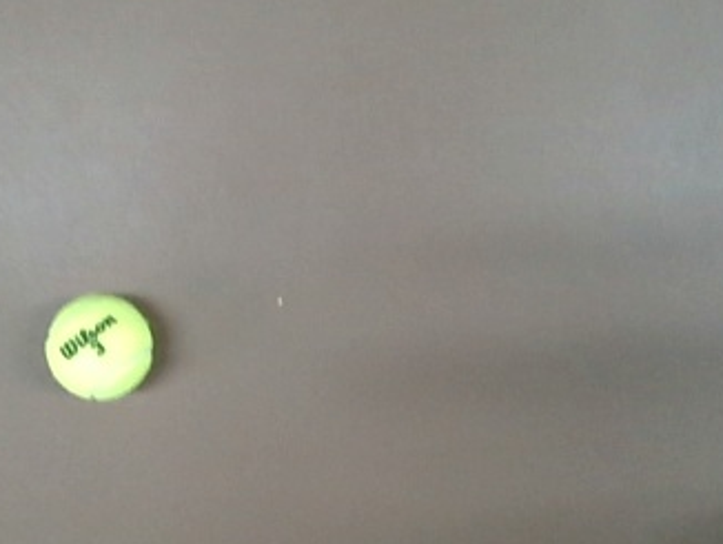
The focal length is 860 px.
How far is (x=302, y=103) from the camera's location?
23.13 inches

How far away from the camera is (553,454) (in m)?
0.62

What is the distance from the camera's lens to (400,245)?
0.60 meters

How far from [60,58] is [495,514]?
1.441 feet

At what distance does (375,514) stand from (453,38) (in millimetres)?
334

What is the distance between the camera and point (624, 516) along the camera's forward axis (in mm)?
629

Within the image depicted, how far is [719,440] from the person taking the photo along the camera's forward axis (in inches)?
24.85

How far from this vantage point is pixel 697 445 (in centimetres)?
63.0

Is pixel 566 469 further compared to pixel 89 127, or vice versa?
pixel 566 469

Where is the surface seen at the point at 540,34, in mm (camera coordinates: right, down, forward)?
(119, -160, 599)

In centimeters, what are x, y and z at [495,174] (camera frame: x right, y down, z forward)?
(9.0, -6.6, 60.3)

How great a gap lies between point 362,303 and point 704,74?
278 millimetres

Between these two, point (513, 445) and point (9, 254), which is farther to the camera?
point (513, 445)

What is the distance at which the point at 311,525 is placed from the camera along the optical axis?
0.61 metres

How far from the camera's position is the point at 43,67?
56.9cm

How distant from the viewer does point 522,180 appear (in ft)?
1.99

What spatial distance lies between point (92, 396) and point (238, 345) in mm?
107

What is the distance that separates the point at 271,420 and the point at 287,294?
9.0 cm

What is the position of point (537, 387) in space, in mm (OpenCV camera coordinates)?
(121, 81, 617)

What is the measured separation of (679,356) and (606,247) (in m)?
0.09

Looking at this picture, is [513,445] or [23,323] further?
[513,445]
